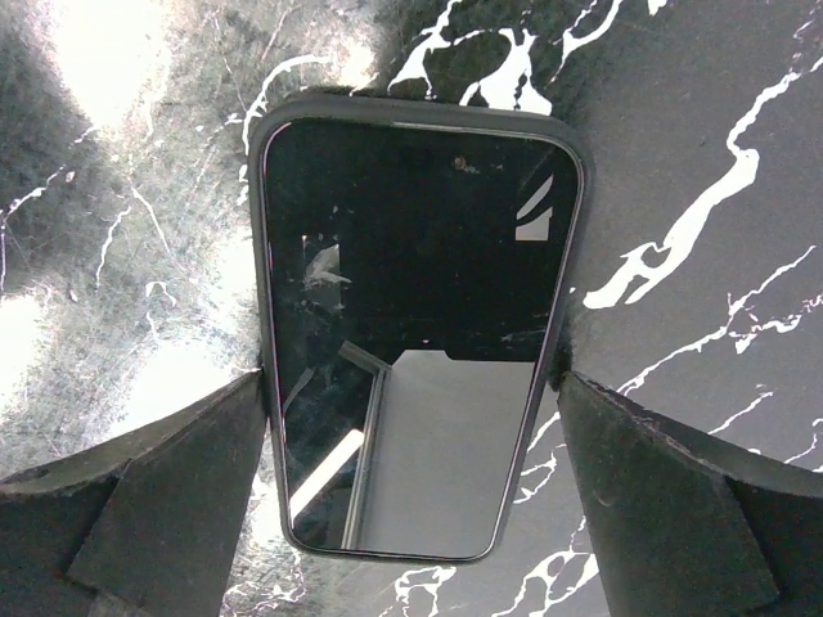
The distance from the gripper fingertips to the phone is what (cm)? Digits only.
2.4
